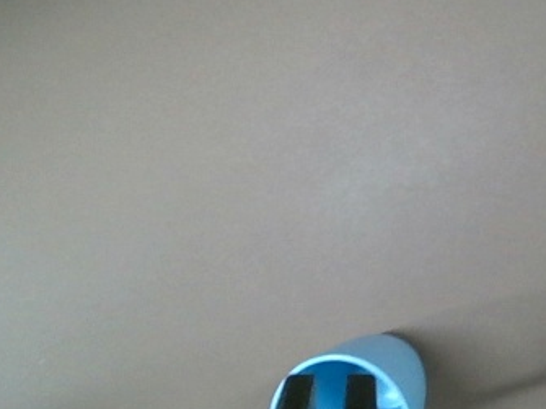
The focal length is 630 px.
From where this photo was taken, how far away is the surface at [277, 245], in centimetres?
45.6 cm.
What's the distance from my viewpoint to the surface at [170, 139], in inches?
Roughly 19.2 in from the viewpoint.
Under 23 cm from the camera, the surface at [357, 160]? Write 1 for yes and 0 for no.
0
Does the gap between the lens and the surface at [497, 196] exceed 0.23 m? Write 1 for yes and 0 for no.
1
